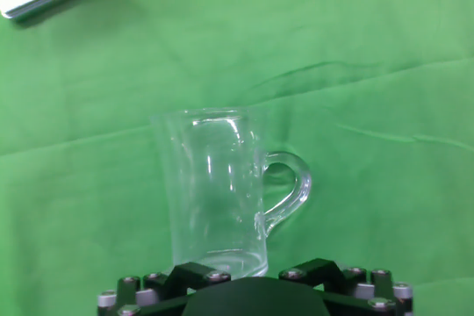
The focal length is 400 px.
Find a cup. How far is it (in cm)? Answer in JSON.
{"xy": [217, 161], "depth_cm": 34.5}
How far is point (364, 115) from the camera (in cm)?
33.7
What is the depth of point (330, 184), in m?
0.338
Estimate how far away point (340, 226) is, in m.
0.337
